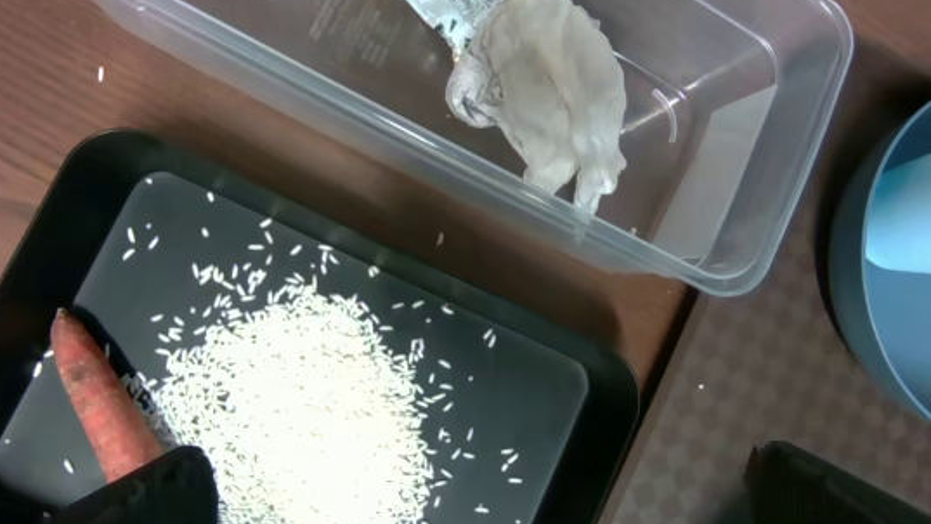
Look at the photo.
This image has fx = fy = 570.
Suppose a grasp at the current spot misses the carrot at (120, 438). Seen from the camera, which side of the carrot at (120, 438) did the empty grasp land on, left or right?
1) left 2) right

2

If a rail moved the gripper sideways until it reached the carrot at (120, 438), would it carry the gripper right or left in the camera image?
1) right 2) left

2

